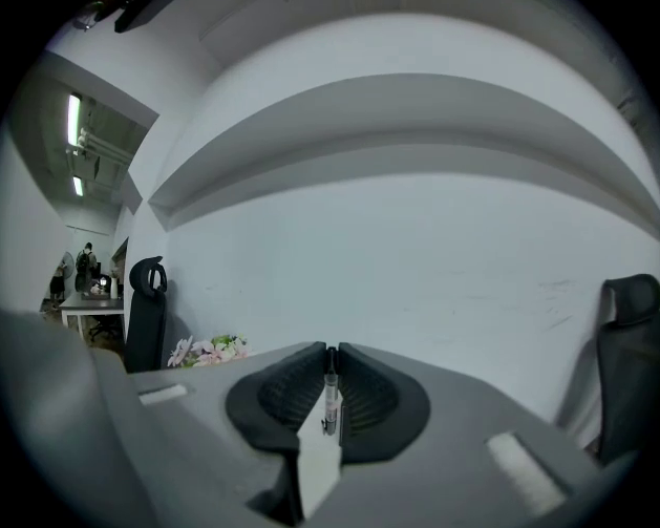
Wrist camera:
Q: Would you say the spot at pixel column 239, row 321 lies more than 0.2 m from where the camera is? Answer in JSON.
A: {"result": true}
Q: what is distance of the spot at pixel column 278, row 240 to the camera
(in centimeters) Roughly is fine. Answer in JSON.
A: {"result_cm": 40}
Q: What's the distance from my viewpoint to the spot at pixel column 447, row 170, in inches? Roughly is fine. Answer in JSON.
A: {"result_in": 11}
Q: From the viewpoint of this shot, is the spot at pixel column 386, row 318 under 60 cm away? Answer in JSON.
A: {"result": true}
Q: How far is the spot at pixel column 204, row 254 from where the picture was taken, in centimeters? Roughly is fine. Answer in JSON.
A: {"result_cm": 51}
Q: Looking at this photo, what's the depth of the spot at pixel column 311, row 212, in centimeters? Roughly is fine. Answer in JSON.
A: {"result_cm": 38}
